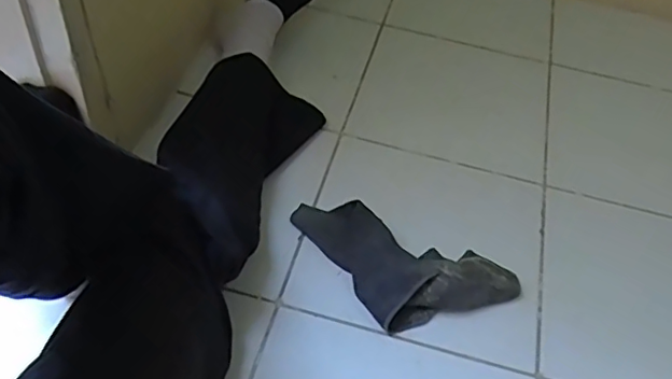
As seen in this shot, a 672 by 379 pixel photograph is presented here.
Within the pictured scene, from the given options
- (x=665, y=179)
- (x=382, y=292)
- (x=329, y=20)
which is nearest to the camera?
(x=382, y=292)

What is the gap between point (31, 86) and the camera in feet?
2.245

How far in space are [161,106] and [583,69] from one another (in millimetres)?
711

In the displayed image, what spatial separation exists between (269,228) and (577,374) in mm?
396

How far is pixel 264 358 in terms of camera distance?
675 mm

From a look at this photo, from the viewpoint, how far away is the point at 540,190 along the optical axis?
2.859ft

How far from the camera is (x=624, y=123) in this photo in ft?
3.264

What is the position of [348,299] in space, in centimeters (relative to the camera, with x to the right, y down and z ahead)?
(1.4, 12.9, 72.7)

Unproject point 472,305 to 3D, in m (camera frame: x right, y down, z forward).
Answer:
(0.160, 0.136, 0.733)

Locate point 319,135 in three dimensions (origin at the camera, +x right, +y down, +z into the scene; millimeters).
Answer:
(-24, -78, 895)

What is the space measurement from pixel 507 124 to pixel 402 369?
1.504ft

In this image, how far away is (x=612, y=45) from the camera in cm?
112.1

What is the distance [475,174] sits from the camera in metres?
0.884

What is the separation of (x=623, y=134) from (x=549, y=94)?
130 millimetres

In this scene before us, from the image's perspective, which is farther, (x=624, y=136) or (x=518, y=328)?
(x=624, y=136)

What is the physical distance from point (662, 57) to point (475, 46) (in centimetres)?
34.4

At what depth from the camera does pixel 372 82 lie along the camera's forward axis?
0.994 meters

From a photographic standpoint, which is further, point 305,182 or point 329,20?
point 329,20

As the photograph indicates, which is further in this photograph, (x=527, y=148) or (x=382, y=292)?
(x=527, y=148)

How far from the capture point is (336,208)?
2.659ft

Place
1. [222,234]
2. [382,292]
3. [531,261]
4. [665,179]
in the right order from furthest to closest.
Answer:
[665,179]
[531,261]
[382,292]
[222,234]

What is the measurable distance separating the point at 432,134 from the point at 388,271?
301mm

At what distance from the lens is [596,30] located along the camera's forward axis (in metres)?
1.143
